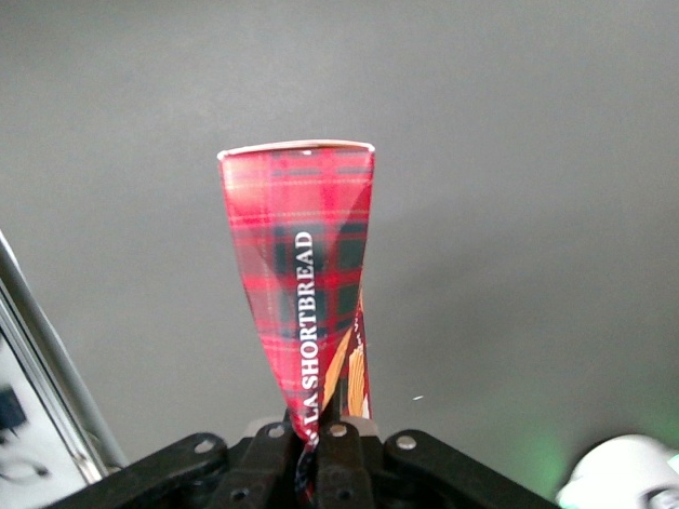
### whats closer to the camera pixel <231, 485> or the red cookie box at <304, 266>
pixel <231, 485>

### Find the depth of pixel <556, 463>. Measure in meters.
0.616 meters

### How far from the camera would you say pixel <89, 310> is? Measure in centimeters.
56.3 centimeters

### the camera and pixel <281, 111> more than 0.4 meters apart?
yep

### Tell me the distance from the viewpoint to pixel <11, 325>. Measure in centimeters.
57.4 centimeters

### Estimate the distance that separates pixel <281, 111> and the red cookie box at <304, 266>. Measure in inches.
17.6 inches

